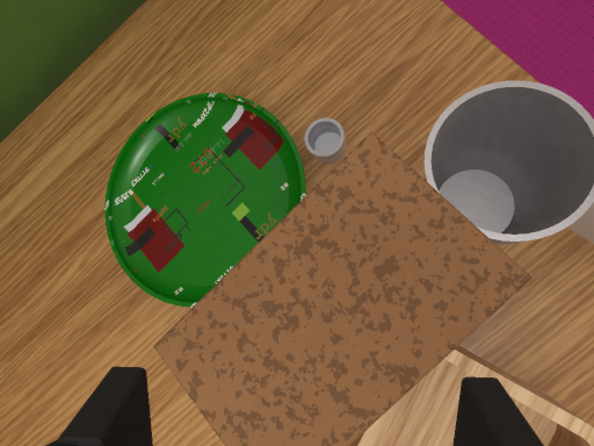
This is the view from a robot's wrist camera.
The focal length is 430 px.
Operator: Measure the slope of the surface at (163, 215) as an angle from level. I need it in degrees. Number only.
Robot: 0
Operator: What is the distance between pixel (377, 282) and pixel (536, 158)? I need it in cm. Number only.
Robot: 18.3
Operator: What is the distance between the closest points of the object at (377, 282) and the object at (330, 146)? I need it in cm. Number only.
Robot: 6.8
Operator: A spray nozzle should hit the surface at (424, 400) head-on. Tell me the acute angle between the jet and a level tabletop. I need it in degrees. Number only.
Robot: 90
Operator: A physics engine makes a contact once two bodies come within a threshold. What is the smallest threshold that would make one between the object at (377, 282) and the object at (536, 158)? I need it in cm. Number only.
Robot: 1.2
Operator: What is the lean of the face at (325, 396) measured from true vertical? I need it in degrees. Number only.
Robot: 90
